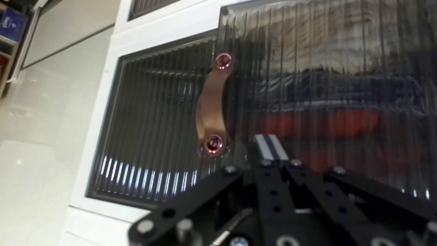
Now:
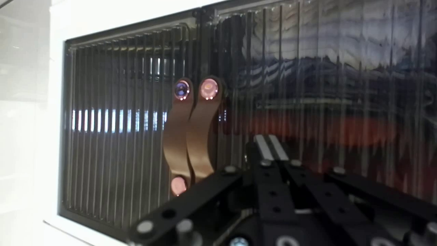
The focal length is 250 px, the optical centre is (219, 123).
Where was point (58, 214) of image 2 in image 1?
[86, 196]
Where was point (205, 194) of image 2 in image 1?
on the gripper
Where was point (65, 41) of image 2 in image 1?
[119, 57]
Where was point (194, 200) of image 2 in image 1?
on the gripper
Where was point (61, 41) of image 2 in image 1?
[117, 57]
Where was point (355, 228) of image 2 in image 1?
on the gripper
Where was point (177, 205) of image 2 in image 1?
on the gripper
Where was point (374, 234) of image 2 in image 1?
on the gripper
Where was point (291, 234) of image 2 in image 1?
on the gripper
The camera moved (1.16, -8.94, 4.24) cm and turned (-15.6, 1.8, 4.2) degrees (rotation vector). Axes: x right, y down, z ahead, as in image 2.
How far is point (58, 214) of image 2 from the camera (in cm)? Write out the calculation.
In image 1: (86, 196)
Lens distortion: small
Without the rotation = (86, 196) rotated by (15.6, -1.8, -4.2) degrees = (85, 136)
Shift in y = 136 - 214 = -78 px
Pixels from centre = 136 - 123 = 13 px
Depth = (focal length * move down - pixels from centre * move ahead) / shift = (250 * (-8.94) - 13 * 4.24) / (-78) = (-2235 - 55.12) / (-78) = -2290.12 / (-78) = 29.4 cm
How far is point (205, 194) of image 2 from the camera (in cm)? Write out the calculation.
In image 1: it moves with the camera, so can't triangulate
Depth by eye ≈ 10.1 cm
